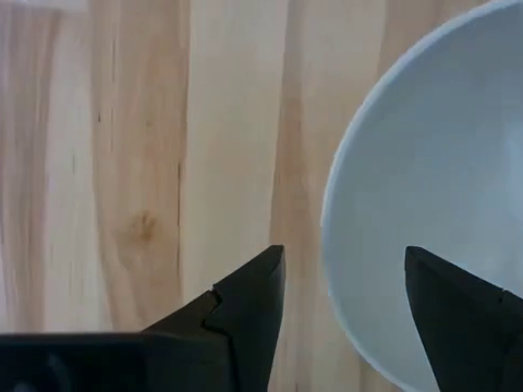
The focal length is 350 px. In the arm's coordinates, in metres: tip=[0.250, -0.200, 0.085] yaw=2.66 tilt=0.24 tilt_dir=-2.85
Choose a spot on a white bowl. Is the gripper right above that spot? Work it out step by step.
White bowl: at (496, 168)
Going straight down, the gripper lands at: (335, 247)
Offset right in the picture ~ 0.087 m
Offset up in the picture ~ 0.023 m
Picture right, in the arm's axes = (cos(yaw), sin(yaw)) = (cos(2.66), sin(2.66)) = (-0.886, 0.463)
Picture up, in the arm's axes = (-sin(yaw), cos(yaw)) = (-0.463, -0.886)
Move = offset right * picture right + offset up * picture up = 0.087 * (-0.886, 0.463) + 0.023 * (-0.463, -0.886) = (-0.088, 0.020) m
New position = tip + move = (0.250, -0.200) + (-0.088, 0.020) = (0.162, -0.180) m
Distance to move = sqrt((-0.088)**2 + 0.020**2) = 0.090 m
Lined up (within 0.02 m)? 0.090 >= 0.02, so no
